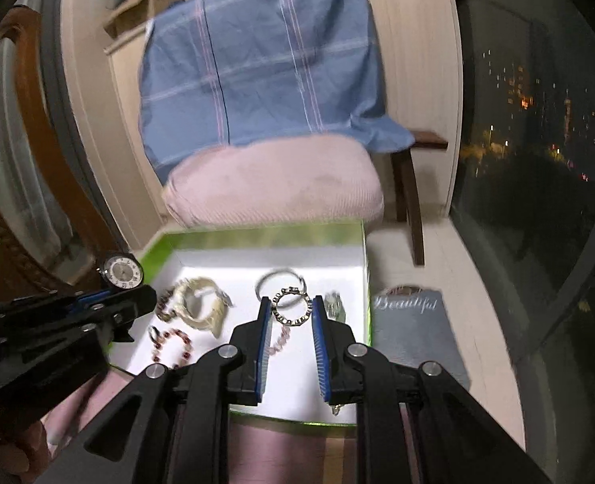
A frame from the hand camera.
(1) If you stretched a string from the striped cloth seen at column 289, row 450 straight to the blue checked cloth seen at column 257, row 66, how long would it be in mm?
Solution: 976 mm.
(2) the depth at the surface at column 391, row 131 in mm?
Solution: 703 mm.
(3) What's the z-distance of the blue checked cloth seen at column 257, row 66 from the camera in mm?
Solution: 703 mm.
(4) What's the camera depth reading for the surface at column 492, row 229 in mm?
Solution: 709 mm.
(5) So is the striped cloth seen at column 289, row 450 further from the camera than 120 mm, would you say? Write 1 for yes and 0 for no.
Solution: 1
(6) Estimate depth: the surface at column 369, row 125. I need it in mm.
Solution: 746 mm.
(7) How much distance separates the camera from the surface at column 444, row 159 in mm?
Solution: 911 mm.
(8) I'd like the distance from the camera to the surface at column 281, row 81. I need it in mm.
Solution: 736 mm.
